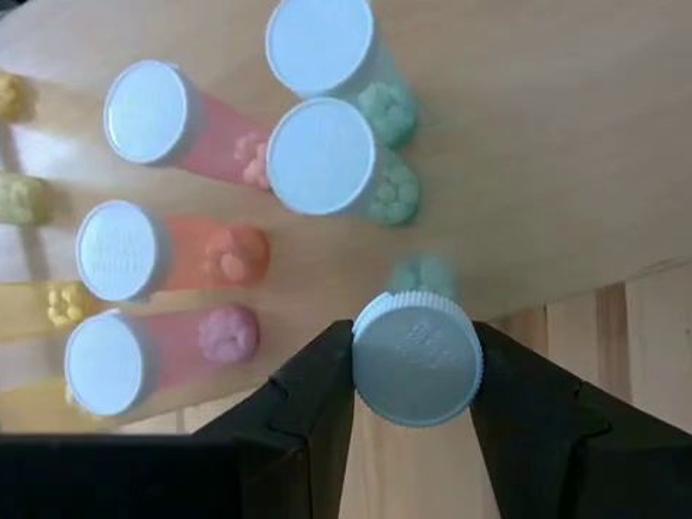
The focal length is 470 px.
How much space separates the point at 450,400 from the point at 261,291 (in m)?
0.10

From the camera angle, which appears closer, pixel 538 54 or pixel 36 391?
pixel 538 54

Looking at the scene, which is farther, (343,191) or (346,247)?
(346,247)

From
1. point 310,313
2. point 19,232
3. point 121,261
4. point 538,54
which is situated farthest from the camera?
point 19,232

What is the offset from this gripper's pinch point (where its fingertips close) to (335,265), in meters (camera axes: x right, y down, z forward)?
(-0.021, -0.018, 0.057)

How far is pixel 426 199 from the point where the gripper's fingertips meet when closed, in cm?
6.1

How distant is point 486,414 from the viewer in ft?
0.28

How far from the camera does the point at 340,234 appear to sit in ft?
0.54

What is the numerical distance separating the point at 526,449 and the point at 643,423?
0.02m

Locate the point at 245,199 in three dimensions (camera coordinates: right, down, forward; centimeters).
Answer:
(-3.7, -2.2, 17.7)

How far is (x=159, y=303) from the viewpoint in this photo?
188 millimetres

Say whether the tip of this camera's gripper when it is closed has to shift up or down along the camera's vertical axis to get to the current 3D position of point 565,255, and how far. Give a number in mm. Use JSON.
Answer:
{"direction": "up", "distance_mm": 21}

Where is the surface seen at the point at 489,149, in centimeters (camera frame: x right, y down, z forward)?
(4.6, -3.5, 14.7)

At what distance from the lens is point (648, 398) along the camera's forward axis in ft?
0.82

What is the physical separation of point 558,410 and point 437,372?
0.03 metres

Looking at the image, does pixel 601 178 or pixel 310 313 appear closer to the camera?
pixel 601 178

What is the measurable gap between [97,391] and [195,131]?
7.2 centimetres

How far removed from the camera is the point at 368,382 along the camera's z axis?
3.51 inches

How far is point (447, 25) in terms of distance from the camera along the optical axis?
15.2 cm

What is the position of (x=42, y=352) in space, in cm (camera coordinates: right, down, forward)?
(-13.5, 4.2, 21.5)

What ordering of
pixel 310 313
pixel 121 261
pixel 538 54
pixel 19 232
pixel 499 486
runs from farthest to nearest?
1. pixel 19 232
2. pixel 310 313
3. pixel 538 54
4. pixel 121 261
5. pixel 499 486

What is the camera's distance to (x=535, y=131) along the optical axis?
0.14m

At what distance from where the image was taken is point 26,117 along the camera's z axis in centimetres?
21.9

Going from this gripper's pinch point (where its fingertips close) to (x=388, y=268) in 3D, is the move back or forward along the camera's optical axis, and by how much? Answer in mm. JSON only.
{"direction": "forward", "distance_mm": 50}

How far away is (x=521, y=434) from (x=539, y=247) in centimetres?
8.3

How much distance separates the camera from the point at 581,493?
56mm

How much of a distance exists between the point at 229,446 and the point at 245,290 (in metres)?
0.14
